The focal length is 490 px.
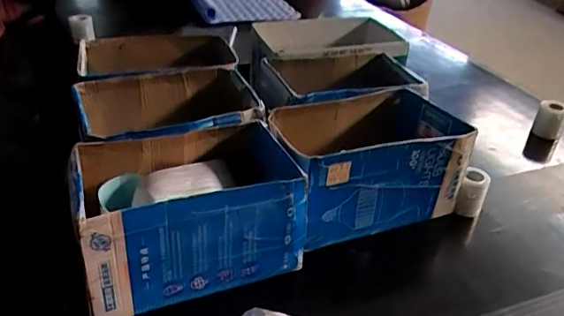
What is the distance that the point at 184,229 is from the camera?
1.866 feet

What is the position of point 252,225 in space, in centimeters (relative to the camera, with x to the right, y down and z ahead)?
(-3.6, 8.3, 60.6)

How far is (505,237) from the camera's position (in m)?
0.75

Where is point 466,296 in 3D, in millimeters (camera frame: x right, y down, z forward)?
(252, 189, 676)

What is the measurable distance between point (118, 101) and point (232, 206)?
1.327 ft

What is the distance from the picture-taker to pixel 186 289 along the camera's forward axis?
61.2 centimetres

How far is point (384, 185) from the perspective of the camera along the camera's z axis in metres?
0.71

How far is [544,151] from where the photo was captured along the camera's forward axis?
1.08 m

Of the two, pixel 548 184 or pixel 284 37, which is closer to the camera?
pixel 548 184

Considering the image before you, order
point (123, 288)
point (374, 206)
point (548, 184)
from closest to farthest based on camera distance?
point (123, 288) → point (374, 206) → point (548, 184)

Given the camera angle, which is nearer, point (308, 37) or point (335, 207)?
point (335, 207)

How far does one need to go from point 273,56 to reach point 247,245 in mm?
453

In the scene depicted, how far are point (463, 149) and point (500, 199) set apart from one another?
170mm

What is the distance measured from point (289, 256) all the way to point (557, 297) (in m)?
0.36

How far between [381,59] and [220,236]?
564 mm

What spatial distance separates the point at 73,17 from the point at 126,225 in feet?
3.20

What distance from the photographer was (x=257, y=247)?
0.63 meters

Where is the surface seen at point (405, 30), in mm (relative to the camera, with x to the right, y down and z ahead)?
(408, -423, 1636)

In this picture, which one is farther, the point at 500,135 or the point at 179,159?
the point at 500,135

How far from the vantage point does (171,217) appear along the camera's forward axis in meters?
0.55

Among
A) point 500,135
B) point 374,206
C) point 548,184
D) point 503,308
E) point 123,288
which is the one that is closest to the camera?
point 123,288

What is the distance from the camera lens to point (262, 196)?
58.5cm

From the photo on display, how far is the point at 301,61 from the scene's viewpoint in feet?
3.17
